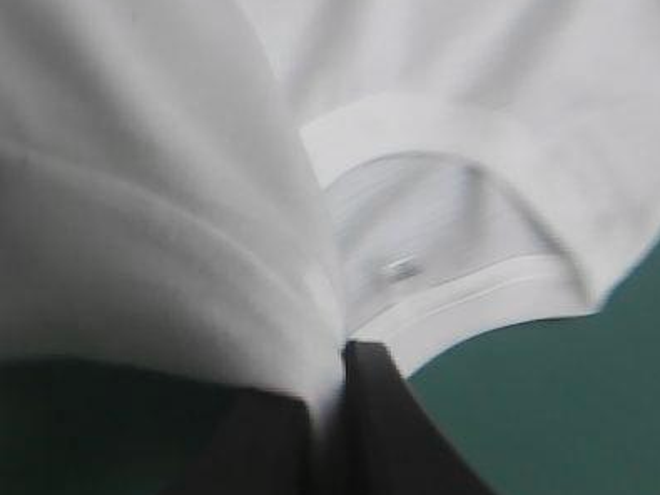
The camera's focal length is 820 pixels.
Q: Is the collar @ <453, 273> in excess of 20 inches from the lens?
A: no
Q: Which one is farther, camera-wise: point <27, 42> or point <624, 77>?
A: point <624, 77>
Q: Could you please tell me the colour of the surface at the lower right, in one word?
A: Green
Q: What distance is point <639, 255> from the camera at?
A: 14.4 inches
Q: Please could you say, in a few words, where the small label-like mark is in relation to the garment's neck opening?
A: Inside the neck opening
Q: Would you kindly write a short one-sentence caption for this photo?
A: A gripper pinches a white garment near its neckline.
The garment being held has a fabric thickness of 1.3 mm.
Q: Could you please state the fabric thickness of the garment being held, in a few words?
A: 1.3 mm
